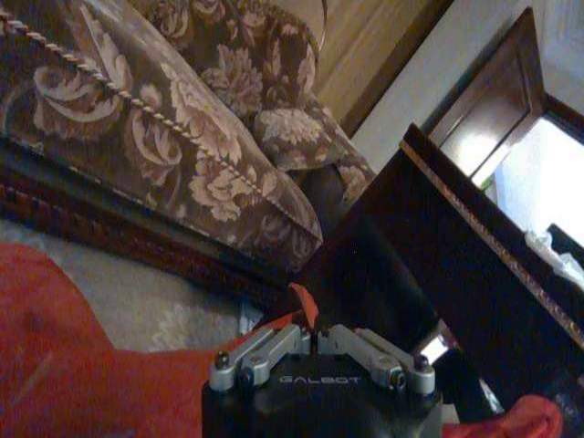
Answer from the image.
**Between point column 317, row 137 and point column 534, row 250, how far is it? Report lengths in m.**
0.984 metres.

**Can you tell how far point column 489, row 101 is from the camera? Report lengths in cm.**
240.7 centimetres.

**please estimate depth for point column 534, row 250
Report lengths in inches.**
19.2 inches.

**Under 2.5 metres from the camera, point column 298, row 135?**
Yes.

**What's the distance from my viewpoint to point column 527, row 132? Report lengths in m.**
2.529 metres.

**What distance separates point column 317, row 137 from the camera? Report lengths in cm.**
136.6 centimetres.

